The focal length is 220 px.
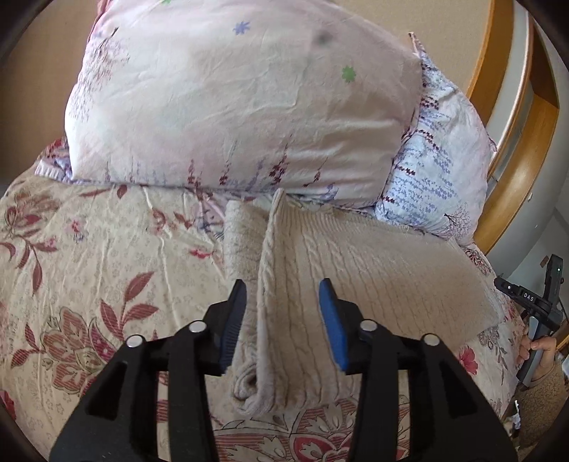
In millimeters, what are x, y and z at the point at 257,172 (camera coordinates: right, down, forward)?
(-31, -71, 252)

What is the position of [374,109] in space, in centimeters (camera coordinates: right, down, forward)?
(12.8, -17.2, 25.4)

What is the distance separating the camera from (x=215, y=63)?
0.161 meters

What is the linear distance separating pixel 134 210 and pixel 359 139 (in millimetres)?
296

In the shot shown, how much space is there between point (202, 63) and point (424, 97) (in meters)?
0.415

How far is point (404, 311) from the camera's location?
0.594 ft

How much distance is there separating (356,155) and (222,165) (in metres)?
0.182

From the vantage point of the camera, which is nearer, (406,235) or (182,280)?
(182,280)

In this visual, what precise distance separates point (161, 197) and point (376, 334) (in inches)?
9.92

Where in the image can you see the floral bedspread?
[89,256]

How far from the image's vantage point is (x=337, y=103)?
0.223m

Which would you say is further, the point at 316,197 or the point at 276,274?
the point at 316,197

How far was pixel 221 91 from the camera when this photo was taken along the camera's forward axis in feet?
0.584

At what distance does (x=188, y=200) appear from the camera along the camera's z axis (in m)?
0.239

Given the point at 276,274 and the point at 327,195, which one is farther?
the point at 327,195

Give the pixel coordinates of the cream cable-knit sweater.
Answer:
(373, 277)

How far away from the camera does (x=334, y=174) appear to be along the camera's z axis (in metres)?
0.292

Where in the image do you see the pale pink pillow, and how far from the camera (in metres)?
(231, 107), 0.190 metres

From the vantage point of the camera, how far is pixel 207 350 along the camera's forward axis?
66 millimetres

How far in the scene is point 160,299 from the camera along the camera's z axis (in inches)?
5.81
